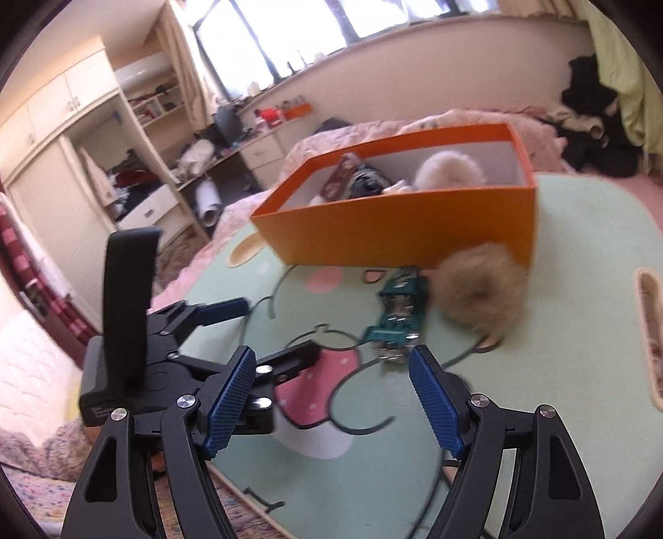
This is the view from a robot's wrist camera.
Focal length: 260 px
From this vantage point, how far off is the green toy car at (398, 315)? I need it in centimetres. No need to be exact. Answer in JSON.
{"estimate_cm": 14}

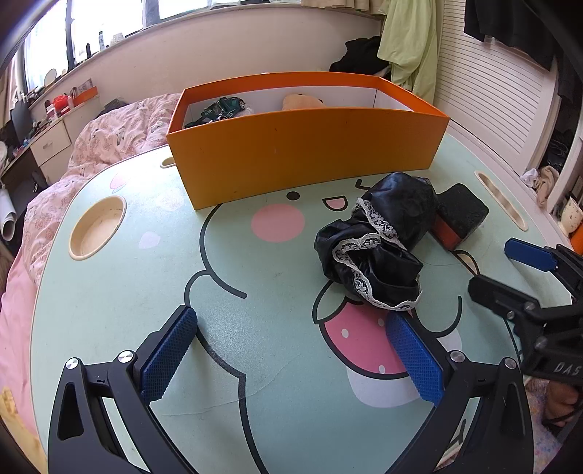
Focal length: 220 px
From this vantage point, how far off is the green toy car at (222, 107)? I need it in centimetres. No need to be exact. Answer in JSON.
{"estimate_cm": 18}

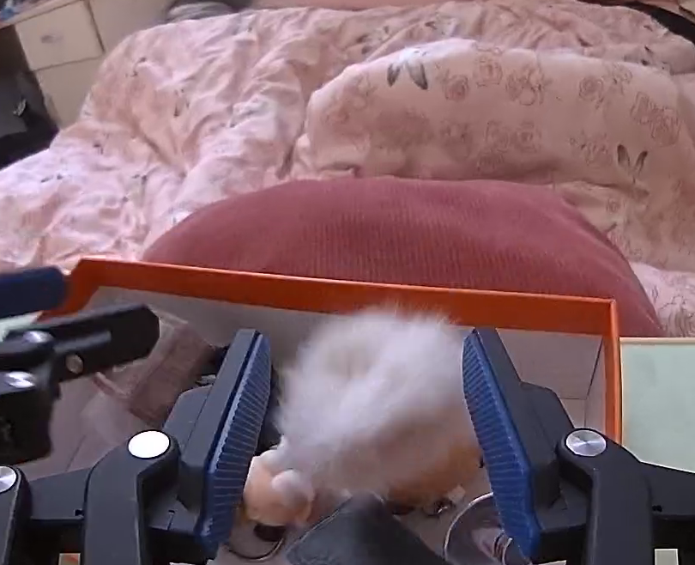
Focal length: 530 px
From this vantage point, how far off is the white fluffy pom-pom at (376, 388)? I need it in centimetres. No need to be exact. Answer in JSON.
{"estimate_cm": 15}

